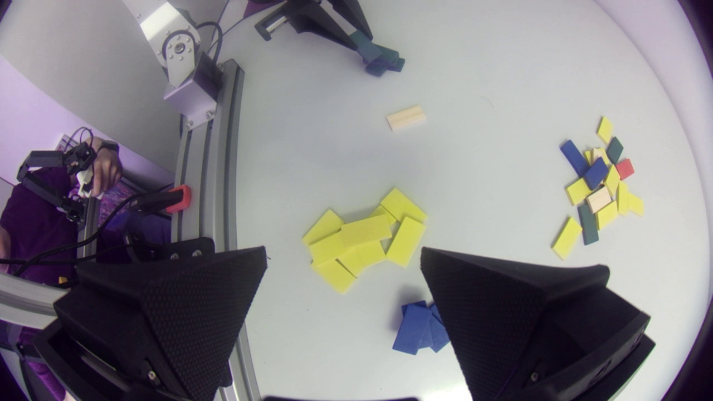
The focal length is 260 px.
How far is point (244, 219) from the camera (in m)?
0.28
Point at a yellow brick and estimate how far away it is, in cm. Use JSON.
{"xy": [409, 234], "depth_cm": 21.7}
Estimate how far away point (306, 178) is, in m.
0.27
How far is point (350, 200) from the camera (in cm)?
25.2
